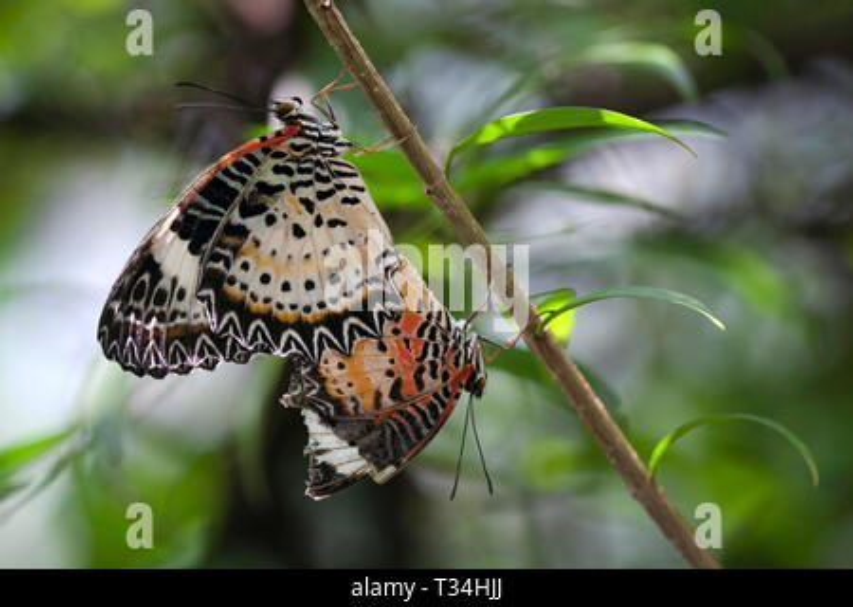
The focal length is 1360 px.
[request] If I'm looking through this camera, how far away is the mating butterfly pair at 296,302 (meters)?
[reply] Looks like 0.214 m.
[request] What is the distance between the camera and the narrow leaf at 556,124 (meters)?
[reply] 0.200 m, roughly.
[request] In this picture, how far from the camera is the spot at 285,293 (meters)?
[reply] Depth: 0.216 m.
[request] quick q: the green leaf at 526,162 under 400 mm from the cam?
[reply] Yes
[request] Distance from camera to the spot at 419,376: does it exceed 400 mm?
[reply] No
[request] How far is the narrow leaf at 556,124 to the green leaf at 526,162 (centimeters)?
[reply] Approximately 4.6 cm.
